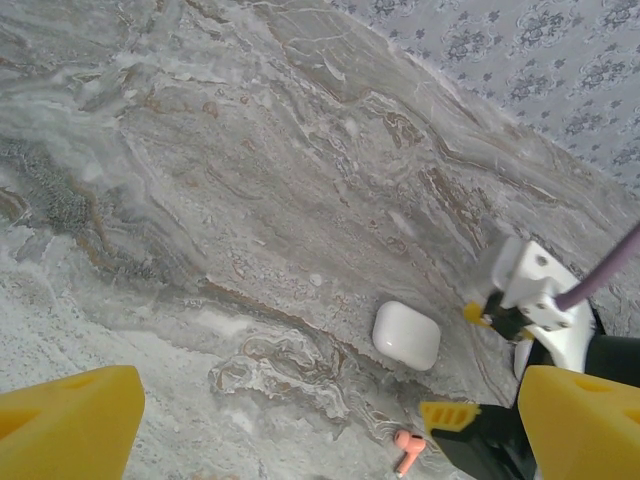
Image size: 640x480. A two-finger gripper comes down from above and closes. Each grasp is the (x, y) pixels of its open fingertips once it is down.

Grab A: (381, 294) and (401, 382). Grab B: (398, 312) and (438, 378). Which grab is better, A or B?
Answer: A

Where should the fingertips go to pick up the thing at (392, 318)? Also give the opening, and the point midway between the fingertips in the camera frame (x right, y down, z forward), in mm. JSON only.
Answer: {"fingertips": [[393, 375], [408, 302]], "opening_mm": 65, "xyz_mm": [63, 80, 326]}

